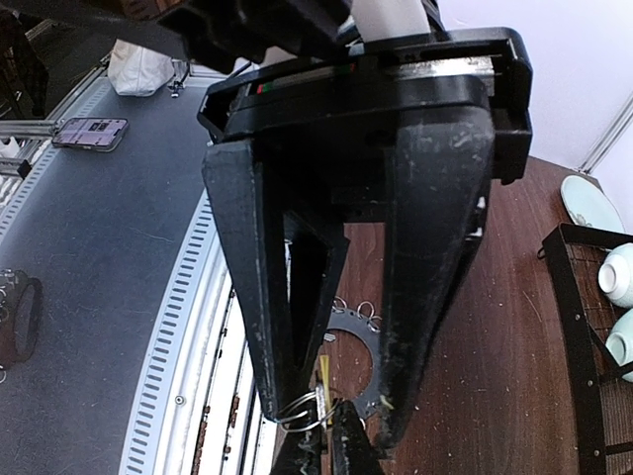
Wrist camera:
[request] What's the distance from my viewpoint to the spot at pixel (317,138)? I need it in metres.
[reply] Approximately 0.08 metres.
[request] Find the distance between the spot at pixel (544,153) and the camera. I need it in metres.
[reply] 0.70 metres.
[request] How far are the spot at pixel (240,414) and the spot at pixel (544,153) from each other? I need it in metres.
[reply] Best guess: 0.85 metres.
